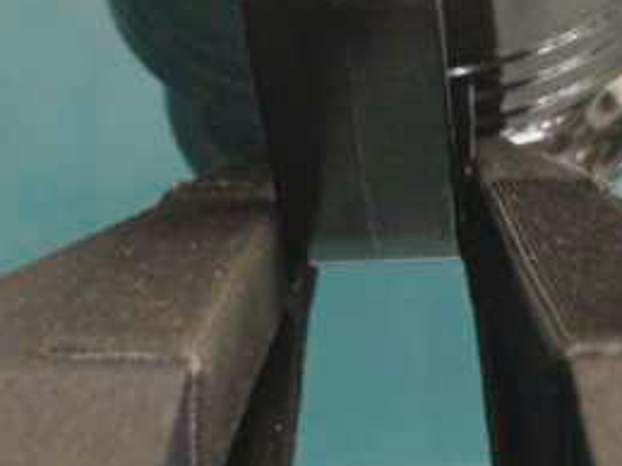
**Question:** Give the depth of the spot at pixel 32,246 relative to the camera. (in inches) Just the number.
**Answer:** 9.8

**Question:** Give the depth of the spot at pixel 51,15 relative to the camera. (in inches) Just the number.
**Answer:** 10.1

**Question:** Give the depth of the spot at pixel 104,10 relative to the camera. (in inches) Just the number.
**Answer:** 10.0

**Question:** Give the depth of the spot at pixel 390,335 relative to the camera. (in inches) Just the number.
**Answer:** 9.2

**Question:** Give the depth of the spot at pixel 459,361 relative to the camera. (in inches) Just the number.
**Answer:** 9.1

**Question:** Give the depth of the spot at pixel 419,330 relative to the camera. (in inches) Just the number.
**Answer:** 9.1

